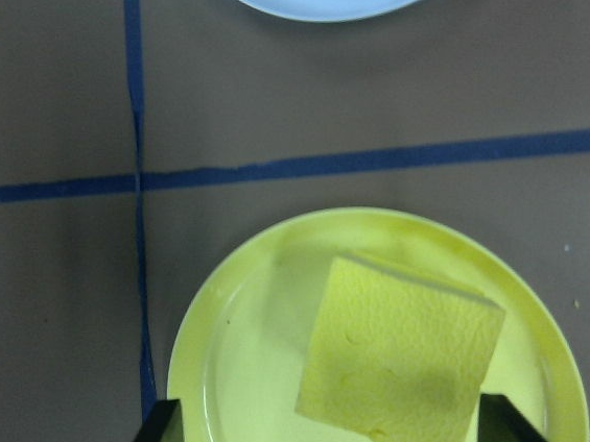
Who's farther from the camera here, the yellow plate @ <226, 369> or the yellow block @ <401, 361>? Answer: the yellow plate
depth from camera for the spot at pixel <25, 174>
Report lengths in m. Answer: 0.293 m
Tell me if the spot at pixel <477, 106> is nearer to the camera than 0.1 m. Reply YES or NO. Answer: NO
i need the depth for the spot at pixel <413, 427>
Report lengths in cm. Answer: 17.3 cm
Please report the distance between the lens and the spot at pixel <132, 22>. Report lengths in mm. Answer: 275 mm
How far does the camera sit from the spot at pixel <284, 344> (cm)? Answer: 24.7 cm
